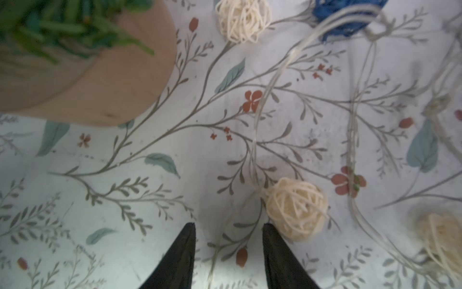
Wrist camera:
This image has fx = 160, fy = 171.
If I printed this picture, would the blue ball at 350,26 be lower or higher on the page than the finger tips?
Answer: Higher.
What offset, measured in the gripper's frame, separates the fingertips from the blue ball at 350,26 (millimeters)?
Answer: Right by 74 millimetres, then up by 102 millimetres, then forward by 57 millimetres.
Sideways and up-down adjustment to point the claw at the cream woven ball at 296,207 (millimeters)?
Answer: Right by 33 millimetres, then up by 24 millimetres.
